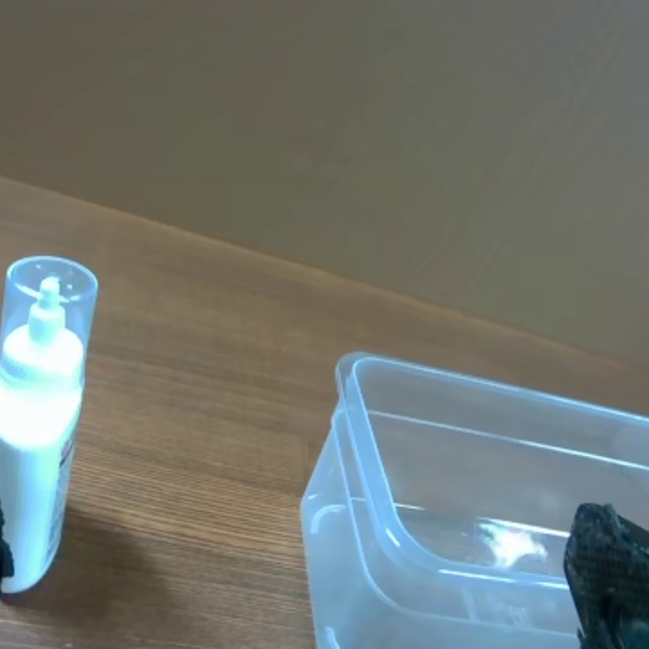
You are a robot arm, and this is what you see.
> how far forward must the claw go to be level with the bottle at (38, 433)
Approximately 9.0 cm.
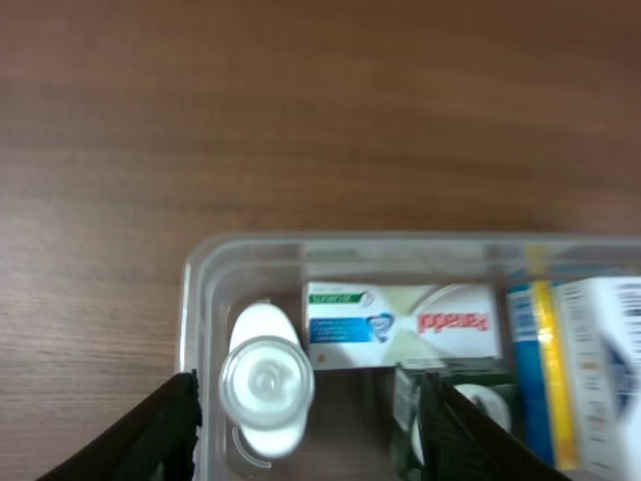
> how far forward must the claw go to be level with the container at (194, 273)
Approximately 9.1 cm.
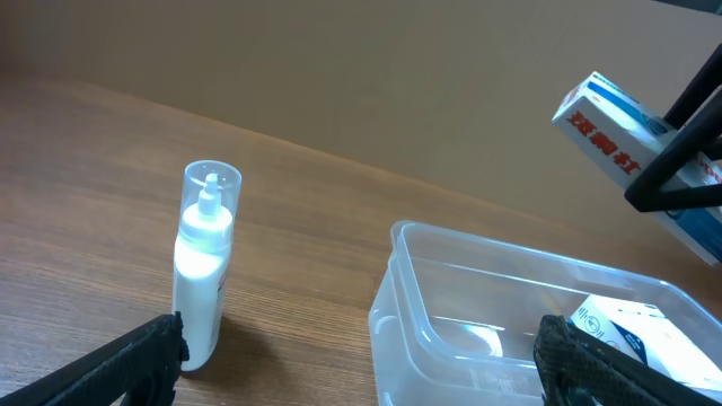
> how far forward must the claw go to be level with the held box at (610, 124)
Approximately 12.3 cm.
